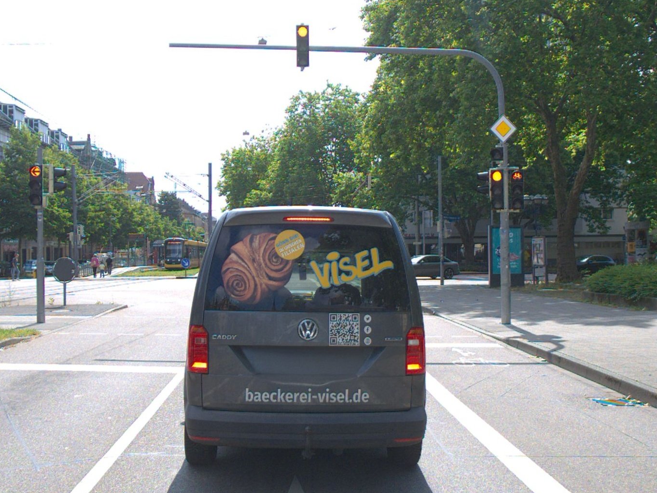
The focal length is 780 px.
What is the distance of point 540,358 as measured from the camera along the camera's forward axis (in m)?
11.9

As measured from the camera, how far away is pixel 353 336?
499 cm

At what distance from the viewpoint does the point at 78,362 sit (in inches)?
416

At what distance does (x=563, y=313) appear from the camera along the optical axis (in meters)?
18.4

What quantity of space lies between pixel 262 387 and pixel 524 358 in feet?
25.2

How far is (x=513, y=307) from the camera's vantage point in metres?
20.5

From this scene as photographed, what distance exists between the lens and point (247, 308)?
5.12 metres

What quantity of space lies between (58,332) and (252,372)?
10.3 m

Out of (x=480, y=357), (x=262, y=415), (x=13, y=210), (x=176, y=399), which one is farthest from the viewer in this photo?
(x=13, y=210)

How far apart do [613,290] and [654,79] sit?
474 inches

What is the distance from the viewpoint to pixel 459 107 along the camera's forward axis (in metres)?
33.5

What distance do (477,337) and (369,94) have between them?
26.6m

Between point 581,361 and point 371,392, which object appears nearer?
point 371,392

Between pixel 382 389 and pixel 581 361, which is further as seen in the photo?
pixel 581 361

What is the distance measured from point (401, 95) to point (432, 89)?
263cm

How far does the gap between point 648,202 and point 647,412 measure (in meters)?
69.8

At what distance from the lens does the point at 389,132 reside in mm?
36371

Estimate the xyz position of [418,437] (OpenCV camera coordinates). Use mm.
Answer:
(577, 1169, 5017)

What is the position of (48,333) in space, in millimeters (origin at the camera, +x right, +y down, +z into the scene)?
(-5194, 1544, 14308)

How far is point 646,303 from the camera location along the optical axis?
19.2 m

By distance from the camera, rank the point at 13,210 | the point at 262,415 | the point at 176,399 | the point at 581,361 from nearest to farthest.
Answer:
the point at 262,415 → the point at 176,399 → the point at 581,361 → the point at 13,210

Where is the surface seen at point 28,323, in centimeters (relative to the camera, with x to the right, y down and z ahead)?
(-629, 155, 1614)

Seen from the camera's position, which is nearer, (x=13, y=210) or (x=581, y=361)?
(x=581, y=361)
